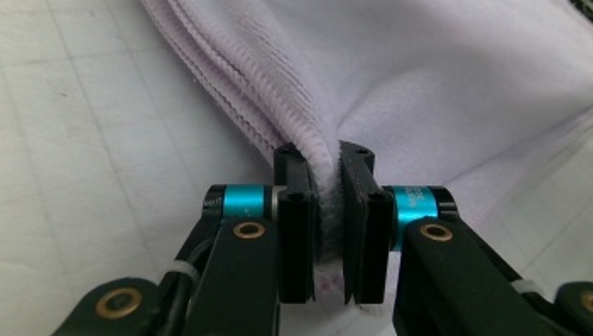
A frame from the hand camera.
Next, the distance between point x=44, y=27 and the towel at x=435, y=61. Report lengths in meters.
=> 0.185 meters
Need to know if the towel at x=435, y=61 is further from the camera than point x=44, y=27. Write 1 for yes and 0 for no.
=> 1
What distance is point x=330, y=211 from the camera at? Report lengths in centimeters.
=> 9.7 centimeters
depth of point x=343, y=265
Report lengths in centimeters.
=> 9.5 centimeters
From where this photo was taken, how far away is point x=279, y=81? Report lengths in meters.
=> 0.109 meters
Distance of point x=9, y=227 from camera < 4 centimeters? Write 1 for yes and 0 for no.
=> 0
